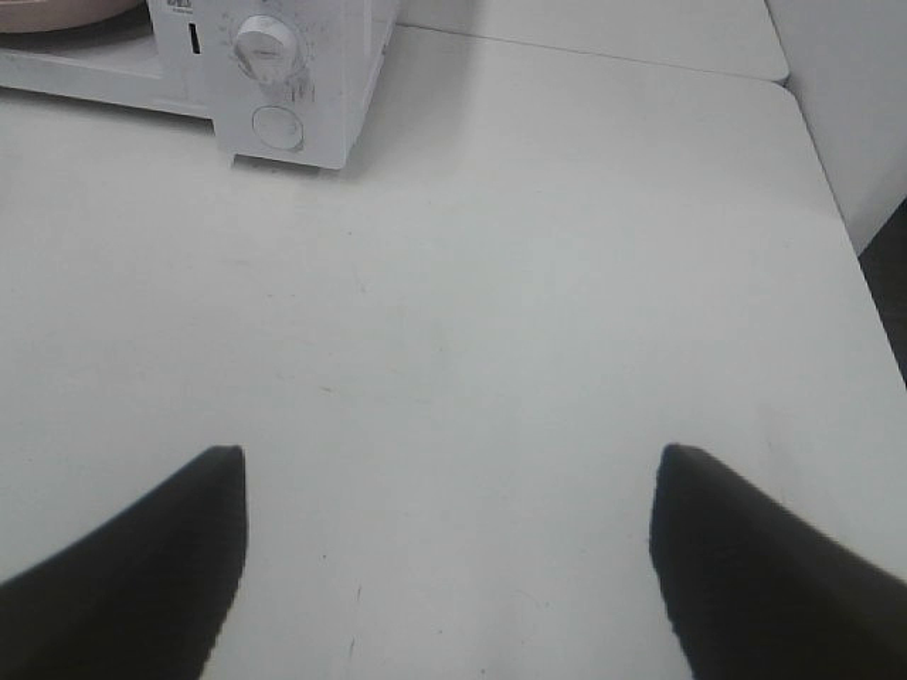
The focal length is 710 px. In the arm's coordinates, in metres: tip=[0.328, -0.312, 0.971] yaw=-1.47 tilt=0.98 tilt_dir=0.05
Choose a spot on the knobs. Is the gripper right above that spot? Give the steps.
Knobs: at (267, 43)
Where the gripper would land: below the picture
Gap right in the picture ≈ -0.094 m
Gap up in the picture ≈ 0.334 m
Picture right, in the arm's axes = (cos(yaw), sin(yaw)) = (cos(-1.47), sin(-1.47)) = (0.101, -0.995)
Picture up, in the arm's axes = (-sin(yaw), cos(yaw)) = (0.995, 0.101)
Move = gap right · picture right + gap up · picture up = -0.094 · (0.101, -0.995) + 0.334 · (0.995, 0.101) = (0.323, 0.127) m
Goal = tip + move = (0.328, -0.312) + (0.323, 0.127) = (0.651, -0.185) m
Length of the move = √(0.323² + 0.127²) = 0.347 m
Lined up (within 0.02 m)? 0.347 ≥ 0.02, so no
